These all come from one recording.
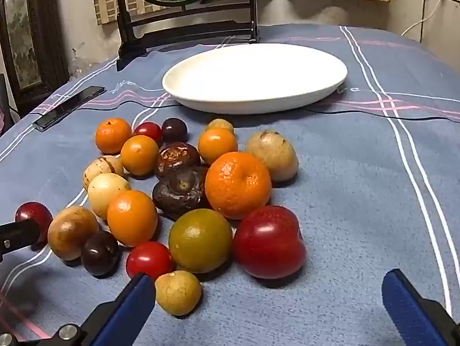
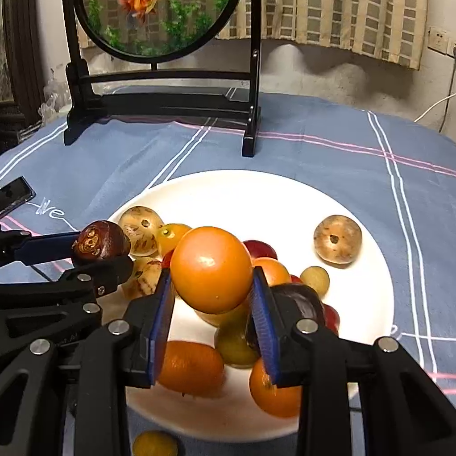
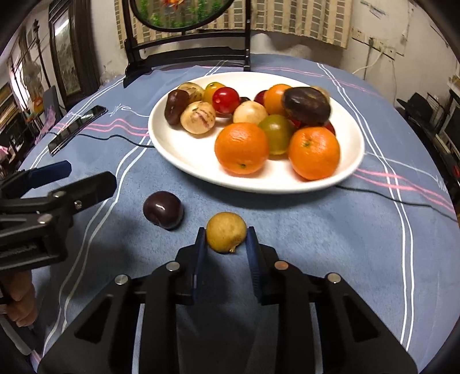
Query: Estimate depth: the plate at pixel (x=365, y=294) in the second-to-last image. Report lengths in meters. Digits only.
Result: 0.194
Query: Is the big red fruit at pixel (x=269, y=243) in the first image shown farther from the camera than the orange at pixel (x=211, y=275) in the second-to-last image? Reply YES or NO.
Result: YES
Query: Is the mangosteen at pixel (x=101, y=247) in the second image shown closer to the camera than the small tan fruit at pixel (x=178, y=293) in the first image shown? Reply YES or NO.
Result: NO
